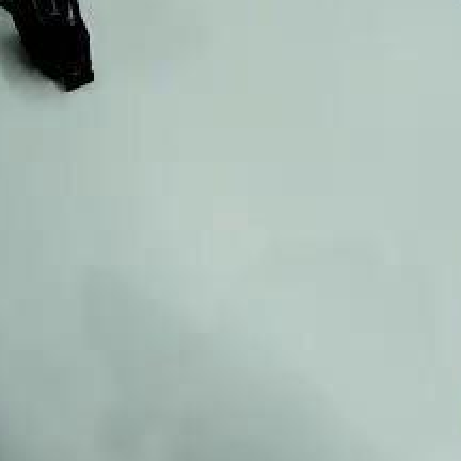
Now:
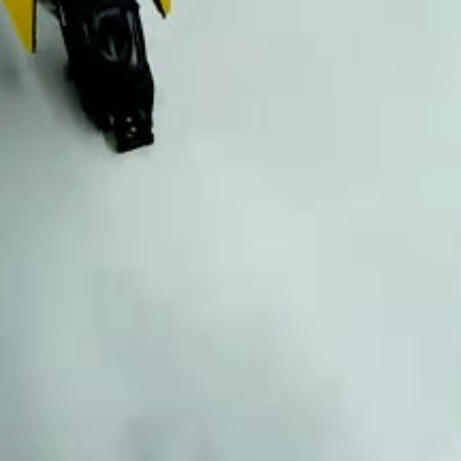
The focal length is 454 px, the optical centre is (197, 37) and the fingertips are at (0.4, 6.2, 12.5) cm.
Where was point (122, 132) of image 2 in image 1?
[68, 76]
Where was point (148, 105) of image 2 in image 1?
[86, 50]
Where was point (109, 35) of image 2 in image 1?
out of view
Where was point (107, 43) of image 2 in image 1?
[50, 2]
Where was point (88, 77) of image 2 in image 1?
[35, 35]
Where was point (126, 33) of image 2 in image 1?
out of view
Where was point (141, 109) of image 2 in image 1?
[82, 54]
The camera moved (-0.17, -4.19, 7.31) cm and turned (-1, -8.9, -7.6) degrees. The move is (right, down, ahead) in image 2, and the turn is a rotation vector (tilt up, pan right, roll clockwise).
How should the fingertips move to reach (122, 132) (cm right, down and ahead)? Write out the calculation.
Same point in image 1: (68, 76)
Lens distortion: small
Without the rotation = (68, 76) rotated by (1, 8.9, 7.6) degrees = (138, 55)
Shift in y = 55 - 132 = -77 px
Pixels from centre = 55 - 37 = 18 px
Depth = (focal length · move down - pixels from centre · move ahead) / shift = (454 · (-4.19) - 18 · 7.31) / (-77) = (-1902.26 - 131.58) / (-77) = -2033.84 / (-77) = 26.4 cm
Right of the camera ≈ -4.5 cm
Down from the camera ≈ 5.7 cm
Offset = (right, down, depth) - fingertips = (-4.5, 5.7, 26.4) - (0.4, 6.2, 12.5) = (-4.9, -0.5, 13.9) cm
Between the fingers? no
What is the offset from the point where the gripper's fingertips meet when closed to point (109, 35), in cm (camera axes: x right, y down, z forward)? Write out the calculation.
Same point in image 1: out of view, so can't triangulate
Depth ≈ 25.3 cm
Right of the camera = (x - centre x) · depth / focal length = (109 - 197) · 25.3 / 454 = -4.9 cm
Down from the camera = (y - centre y) · depth / focal length = (35 - 37) · 25.3 / 454 = -0.1 cm
Offset = (right, down, depth) - fingertips = (-4.9, -0.1, 25.3) - (0.4, 6.2, 12.5) = (-5.3, -6.3, 12.8) cm
Between the fingers? no
